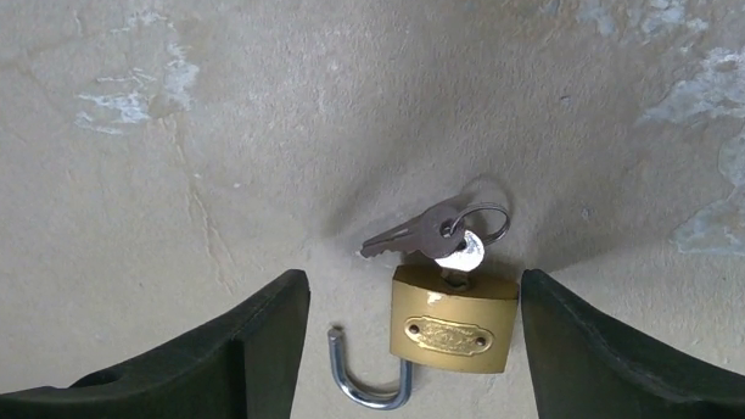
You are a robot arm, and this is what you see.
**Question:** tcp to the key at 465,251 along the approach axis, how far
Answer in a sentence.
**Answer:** The approach depth from the fingertips to the key at 465,251 is about 0.7 cm.

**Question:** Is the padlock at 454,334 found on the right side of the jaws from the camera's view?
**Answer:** Yep

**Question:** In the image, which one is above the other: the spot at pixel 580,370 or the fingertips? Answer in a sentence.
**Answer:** The fingertips appear above the spot at pixel 580,370 in the image.

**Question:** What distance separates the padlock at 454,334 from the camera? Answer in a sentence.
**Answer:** Measured from the camera, the padlock at 454,334 is 15.7 cm away.

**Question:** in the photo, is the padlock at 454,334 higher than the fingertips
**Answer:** Nope.

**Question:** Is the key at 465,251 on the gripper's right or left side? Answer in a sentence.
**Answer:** In this image, the key at 465,251 sits on the gripper's right.

